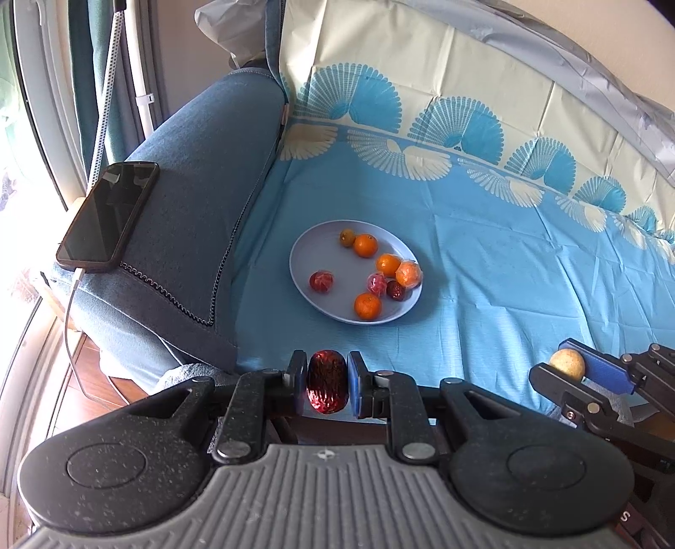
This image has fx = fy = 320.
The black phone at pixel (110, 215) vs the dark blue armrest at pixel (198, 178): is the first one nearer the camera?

Yes.

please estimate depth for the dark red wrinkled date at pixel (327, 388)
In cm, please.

13.1cm from the camera.

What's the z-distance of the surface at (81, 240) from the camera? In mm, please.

About 232mm from the camera.

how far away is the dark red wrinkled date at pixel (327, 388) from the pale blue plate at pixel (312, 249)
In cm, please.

Estimated: 35.5cm.

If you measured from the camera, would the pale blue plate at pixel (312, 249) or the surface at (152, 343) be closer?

The closer one is the surface at (152, 343).

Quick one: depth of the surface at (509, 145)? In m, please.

The surface at (509, 145) sits about 0.689m away.

